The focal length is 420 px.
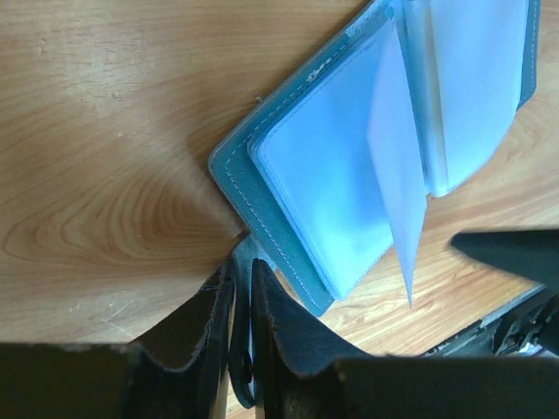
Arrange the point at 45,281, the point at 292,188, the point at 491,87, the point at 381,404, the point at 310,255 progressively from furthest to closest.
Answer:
the point at 491,87 > the point at 310,255 > the point at 292,188 > the point at 45,281 > the point at 381,404

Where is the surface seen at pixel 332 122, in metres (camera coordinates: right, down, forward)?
(0.016, -0.027, 0.133)

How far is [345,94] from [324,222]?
44 millimetres

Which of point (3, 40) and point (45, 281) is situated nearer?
point (3, 40)

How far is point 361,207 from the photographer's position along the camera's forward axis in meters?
0.161

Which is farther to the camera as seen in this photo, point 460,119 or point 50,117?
point 460,119

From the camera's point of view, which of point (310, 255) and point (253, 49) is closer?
point (253, 49)

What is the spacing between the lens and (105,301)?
0.124 meters

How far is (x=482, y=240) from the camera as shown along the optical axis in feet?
0.504

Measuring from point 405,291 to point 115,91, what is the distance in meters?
0.207

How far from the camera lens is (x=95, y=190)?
106 mm

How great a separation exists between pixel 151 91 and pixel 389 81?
7.8 centimetres

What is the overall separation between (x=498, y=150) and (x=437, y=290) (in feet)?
0.318

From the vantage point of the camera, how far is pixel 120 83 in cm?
9.8

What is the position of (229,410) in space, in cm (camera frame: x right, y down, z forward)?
(-2.4, 9.5, 19.6)

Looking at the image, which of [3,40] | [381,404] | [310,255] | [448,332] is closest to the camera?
[381,404]

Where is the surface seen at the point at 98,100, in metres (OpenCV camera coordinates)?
(-0.043, -0.026, 0.097)

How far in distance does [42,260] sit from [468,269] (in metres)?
0.276

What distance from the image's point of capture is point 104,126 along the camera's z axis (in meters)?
0.101

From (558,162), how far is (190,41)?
298 mm

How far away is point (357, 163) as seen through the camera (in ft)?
0.491

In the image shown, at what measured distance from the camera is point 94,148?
102 mm

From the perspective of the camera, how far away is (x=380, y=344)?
0.880ft
